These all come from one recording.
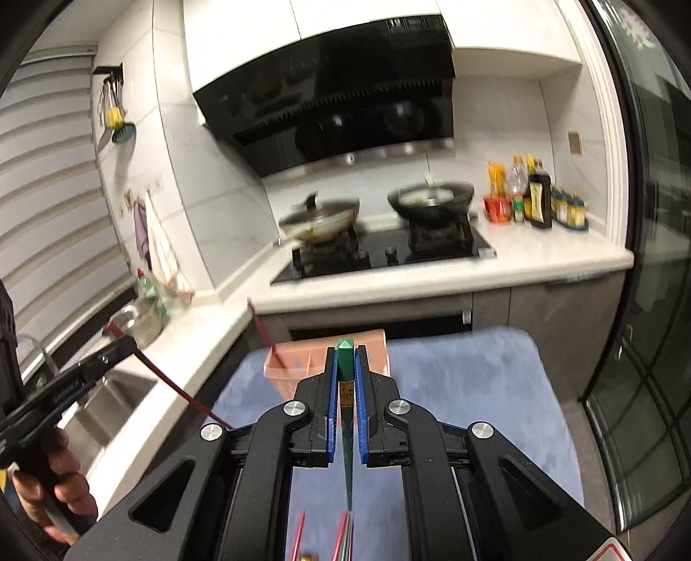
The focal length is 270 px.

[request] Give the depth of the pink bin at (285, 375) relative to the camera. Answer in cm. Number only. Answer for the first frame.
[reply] 37.6
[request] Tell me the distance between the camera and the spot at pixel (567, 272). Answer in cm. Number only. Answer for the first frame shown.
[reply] 58.6
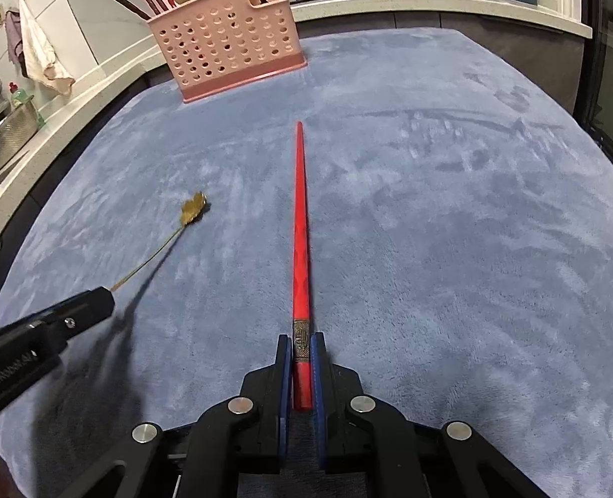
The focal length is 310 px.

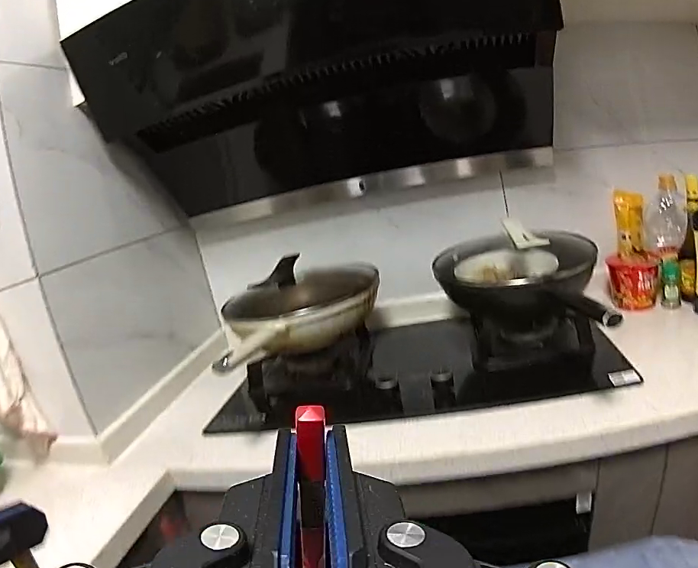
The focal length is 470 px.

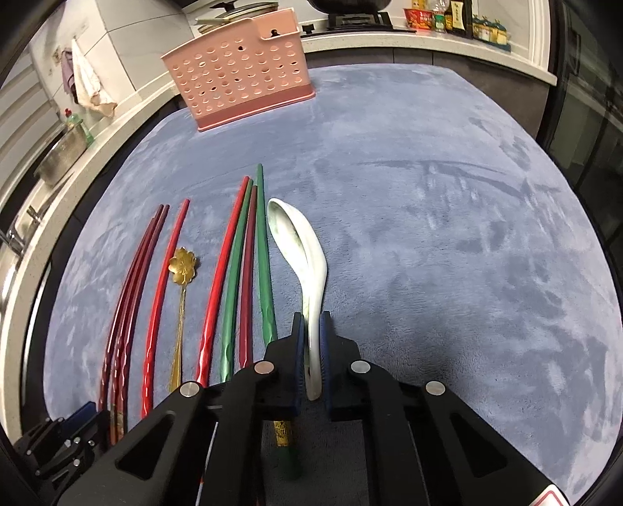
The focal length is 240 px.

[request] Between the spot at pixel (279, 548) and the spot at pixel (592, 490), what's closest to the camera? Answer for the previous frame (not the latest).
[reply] spot at pixel (279, 548)
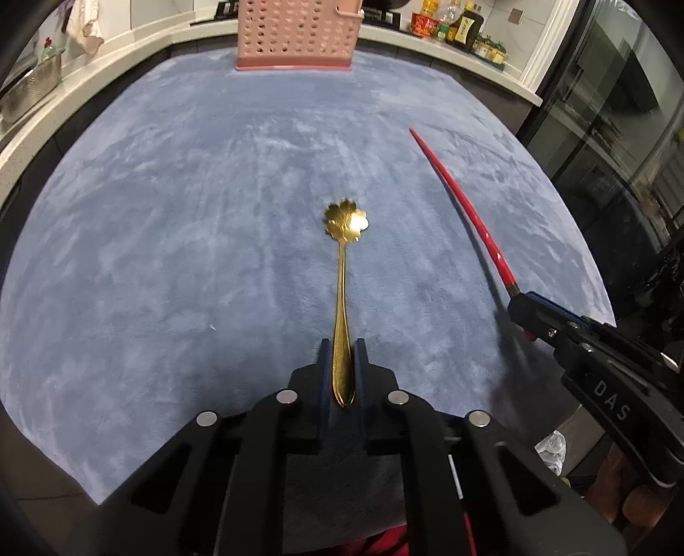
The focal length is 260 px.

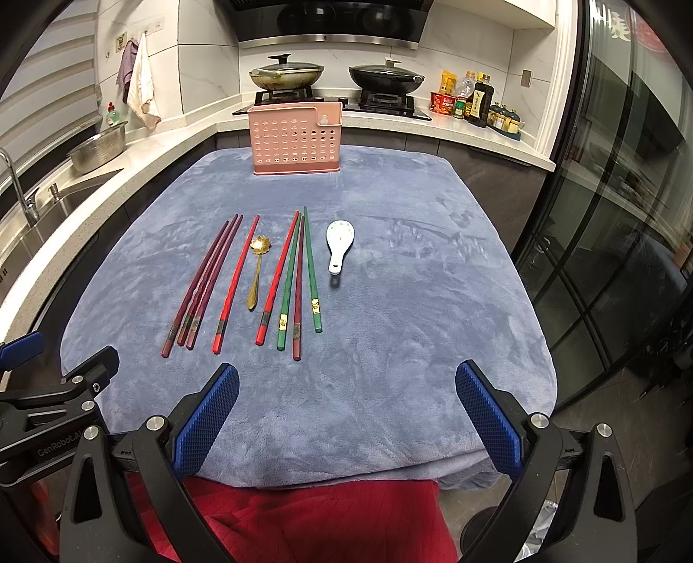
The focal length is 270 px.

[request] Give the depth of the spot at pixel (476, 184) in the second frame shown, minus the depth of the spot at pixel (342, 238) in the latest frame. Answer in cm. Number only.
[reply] -18.0
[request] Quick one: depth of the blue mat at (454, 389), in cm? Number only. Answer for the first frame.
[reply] 43.6
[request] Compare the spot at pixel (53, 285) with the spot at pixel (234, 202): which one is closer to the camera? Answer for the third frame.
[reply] spot at pixel (53, 285)
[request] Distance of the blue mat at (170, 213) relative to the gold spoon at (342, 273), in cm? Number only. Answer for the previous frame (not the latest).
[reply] 12.5
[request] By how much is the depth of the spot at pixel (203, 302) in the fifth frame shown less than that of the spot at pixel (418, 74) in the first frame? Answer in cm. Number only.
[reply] 49.3
